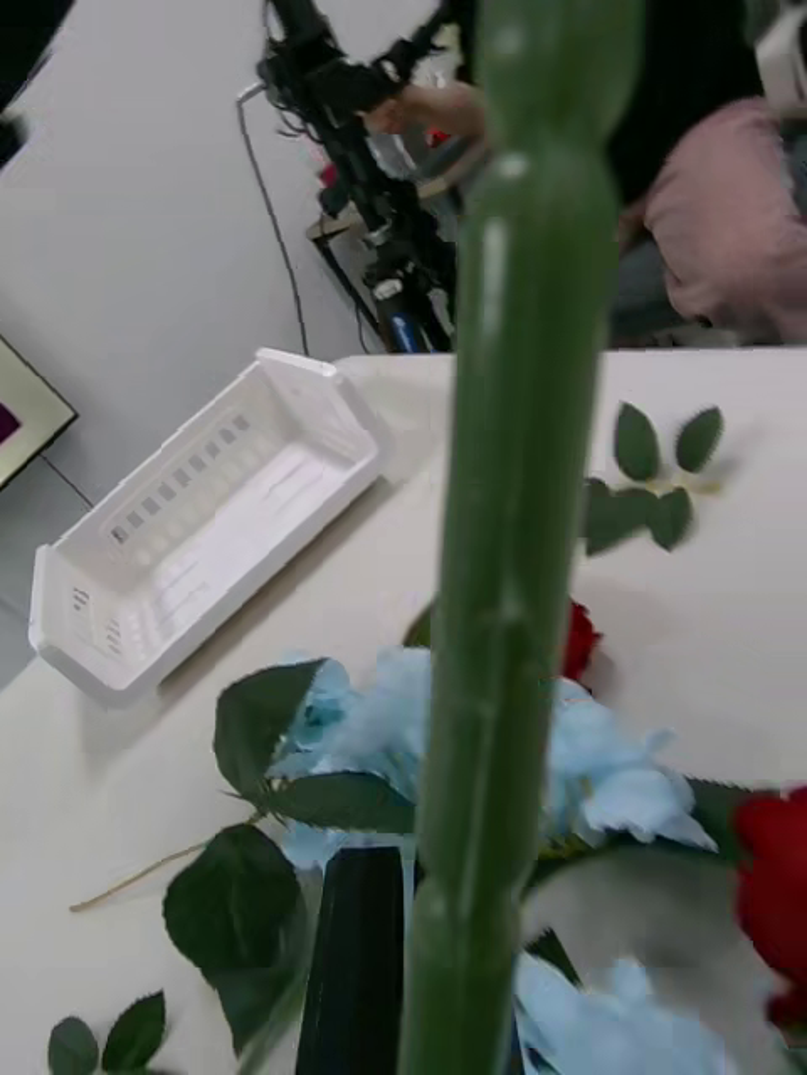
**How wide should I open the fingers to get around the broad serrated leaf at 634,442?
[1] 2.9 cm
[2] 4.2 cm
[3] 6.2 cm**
1

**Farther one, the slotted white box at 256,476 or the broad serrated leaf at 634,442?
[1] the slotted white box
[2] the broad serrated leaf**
1

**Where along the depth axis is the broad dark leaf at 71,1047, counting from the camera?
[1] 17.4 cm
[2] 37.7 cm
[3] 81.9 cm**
2

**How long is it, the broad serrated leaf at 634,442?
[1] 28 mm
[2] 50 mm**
2

